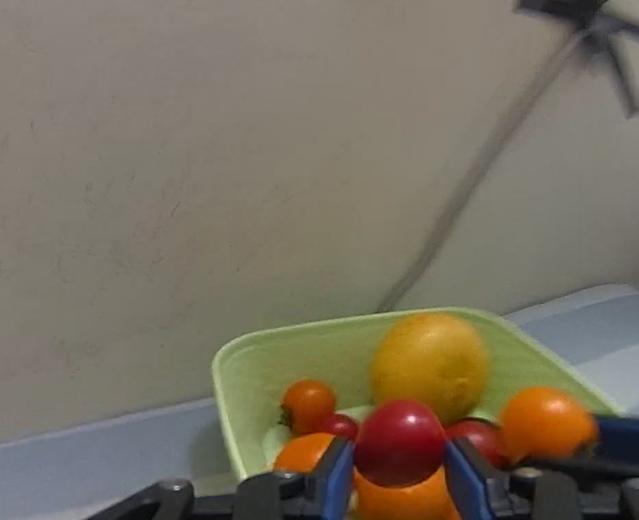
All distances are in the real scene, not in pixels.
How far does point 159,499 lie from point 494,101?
30.6 cm

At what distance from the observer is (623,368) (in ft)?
1.089

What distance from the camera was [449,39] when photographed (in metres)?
0.279

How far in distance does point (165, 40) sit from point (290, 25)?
62 mm

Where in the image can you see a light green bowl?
(244,381)

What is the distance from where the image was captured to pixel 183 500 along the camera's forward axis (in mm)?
89

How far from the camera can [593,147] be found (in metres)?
0.381

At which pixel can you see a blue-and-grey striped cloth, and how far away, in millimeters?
(636,333), 383 millimeters

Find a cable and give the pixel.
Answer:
(485, 168)

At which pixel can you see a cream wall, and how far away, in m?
(189, 133), 0.238 m

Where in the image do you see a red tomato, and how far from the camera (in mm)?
[399,443], 130 mm

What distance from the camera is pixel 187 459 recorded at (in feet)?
0.813

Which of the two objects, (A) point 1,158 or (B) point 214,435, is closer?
(A) point 1,158

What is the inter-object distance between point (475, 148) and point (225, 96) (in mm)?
170

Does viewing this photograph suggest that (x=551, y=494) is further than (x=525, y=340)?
No

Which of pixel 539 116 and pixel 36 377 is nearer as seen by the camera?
pixel 36 377

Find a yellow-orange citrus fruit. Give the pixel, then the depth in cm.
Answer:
[430,367], 23.8 cm

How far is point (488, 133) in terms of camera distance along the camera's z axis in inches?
12.71

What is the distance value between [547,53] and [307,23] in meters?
0.182

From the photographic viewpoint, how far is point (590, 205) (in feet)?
1.355

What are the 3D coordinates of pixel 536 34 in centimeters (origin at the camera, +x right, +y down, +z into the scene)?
(14.0, -15.8, 30.4)

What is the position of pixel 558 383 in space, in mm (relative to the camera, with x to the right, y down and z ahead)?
(122, 62, 237)

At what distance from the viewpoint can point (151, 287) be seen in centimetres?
26.0
